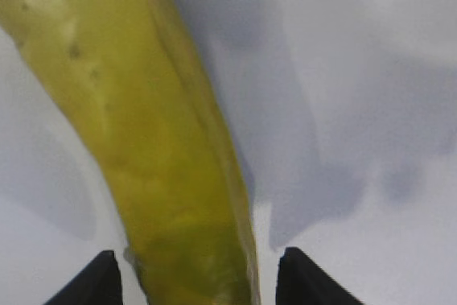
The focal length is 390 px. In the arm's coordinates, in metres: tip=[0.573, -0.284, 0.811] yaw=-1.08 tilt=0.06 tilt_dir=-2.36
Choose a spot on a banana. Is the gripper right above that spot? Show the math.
Banana: at (160, 177)
Spot straight below the gripper: (197, 260)
Gap right in the picture: about -0.010 m
Gap up in the picture: about 0.037 m
Picture right, in the arm's axes = (cos(yaw), sin(yaw)) = (cos(-1.08), sin(-1.08)) = (0.471, -0.882)
Picture up, in the arm's axes = (-sin(yaw), cos(yaw)) = (0.882, 0.471)
Move = gap right * picture right + gap up * picture up = -0.010 * (0.471, -0.882) + 0.037 * (0.882, 0.471) = (0.028, 0.026) m
Target = tip + move = (0.573, -0.284) + (0.028, 0.026) = (0.601, -0.258) m
Length of the move = sqrt(0.028^2 + 0.026^2) = 0.038 m
Lined up (within 0.02 m)? 0.038 >= 0.02, so no
